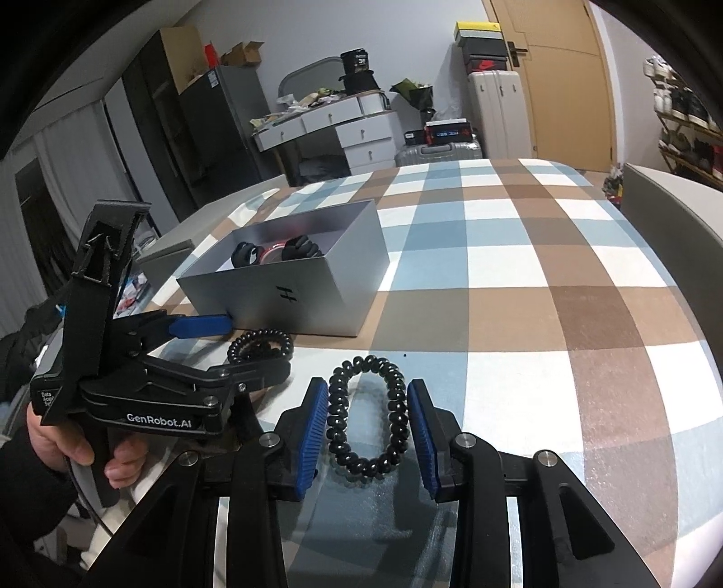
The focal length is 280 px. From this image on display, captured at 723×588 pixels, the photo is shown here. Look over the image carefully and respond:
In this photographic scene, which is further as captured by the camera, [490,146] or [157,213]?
[157,213]

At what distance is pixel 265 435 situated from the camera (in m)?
0.077

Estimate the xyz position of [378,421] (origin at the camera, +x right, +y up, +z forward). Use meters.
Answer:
(0.005, -0.058, 0.142)

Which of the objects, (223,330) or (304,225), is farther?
(304,225)

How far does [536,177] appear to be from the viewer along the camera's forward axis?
35.3 cm

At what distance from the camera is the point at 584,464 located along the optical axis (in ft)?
0.284

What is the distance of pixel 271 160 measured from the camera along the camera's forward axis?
6.041 feet

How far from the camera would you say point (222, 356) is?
0.221m

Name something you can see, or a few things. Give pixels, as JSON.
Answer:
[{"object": "black coil band", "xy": [367, 419]}]

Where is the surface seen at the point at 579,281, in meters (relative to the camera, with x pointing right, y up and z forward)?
(0.165, 0.025, 0.171)

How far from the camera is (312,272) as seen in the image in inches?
6.49

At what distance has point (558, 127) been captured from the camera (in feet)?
4.447

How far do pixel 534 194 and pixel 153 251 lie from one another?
85.9cm

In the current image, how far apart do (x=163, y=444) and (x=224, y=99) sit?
220.1 cm

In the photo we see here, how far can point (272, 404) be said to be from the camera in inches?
6.61

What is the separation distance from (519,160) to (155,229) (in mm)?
3465

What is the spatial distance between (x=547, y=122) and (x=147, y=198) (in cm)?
382.5
